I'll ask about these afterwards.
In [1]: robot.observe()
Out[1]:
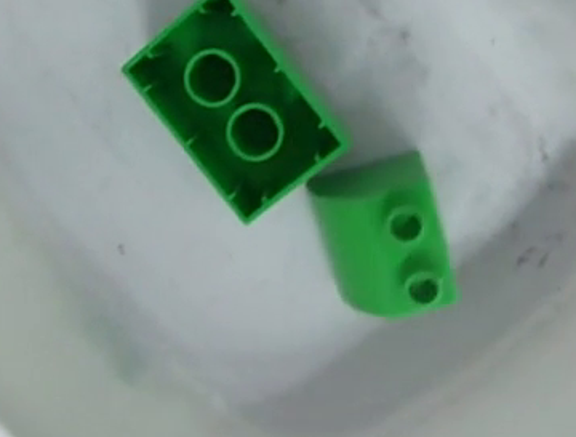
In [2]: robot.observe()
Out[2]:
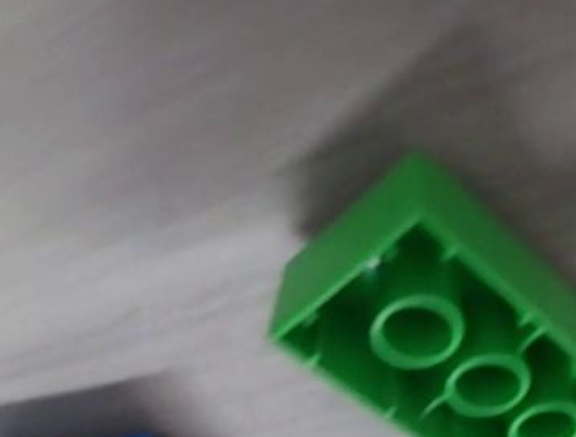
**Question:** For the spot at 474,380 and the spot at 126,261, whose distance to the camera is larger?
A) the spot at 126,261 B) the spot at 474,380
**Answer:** A

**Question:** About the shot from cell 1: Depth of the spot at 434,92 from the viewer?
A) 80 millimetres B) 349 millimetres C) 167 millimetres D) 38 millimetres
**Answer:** C

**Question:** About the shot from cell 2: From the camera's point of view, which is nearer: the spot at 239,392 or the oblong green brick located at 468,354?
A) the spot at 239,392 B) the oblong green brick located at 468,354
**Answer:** B

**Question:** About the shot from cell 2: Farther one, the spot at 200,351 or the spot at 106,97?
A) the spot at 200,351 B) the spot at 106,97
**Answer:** A

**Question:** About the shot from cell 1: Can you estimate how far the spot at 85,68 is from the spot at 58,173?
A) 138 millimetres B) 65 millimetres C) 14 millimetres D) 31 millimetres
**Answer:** D

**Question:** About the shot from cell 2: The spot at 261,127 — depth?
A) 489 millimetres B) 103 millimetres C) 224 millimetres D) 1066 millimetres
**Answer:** B

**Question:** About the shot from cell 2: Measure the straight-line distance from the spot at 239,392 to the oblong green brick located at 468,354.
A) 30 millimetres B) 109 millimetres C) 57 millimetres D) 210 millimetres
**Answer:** C

